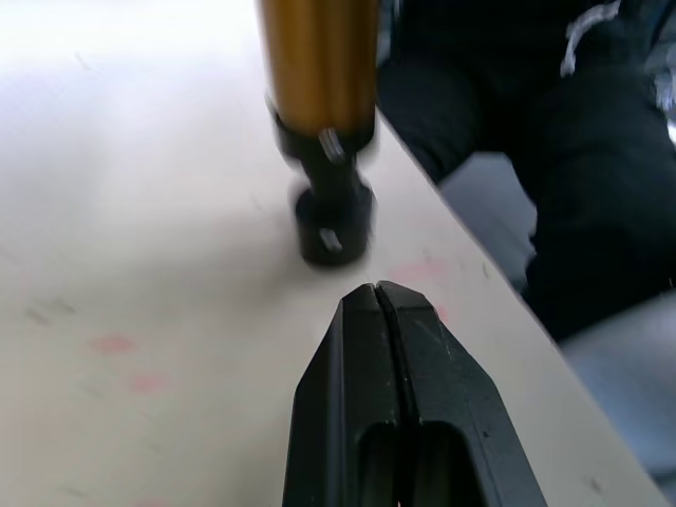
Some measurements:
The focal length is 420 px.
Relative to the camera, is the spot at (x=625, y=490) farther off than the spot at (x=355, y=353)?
yes
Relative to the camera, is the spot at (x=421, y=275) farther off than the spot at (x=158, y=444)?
yes
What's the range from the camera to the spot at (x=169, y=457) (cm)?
The z-distance from the camera to the spot at (x=169, y=457) is 10.4 centimetres.
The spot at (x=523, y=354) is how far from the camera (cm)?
The camera's distance to the spot at (x=523, y=354) comes out to 12.4 centimetres.
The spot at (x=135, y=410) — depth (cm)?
The distance between the lens and the spot at (x=135, y=410) is 11.3 centimetres.
